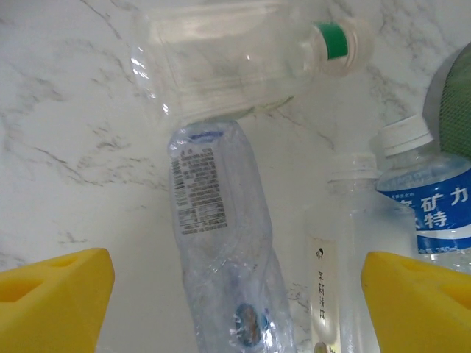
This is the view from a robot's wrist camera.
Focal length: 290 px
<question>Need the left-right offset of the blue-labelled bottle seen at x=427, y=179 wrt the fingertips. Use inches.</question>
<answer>right: 4.7 in</answer>
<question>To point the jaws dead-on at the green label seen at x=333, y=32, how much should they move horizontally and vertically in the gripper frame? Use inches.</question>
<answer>right: 2.4 in, then up: 2.4 in</answer>
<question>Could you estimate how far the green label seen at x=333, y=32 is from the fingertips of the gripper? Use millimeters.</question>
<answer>around 164 mm</answer>
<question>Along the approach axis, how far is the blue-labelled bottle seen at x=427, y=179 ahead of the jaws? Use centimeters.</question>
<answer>around 9.0 cm</answer>
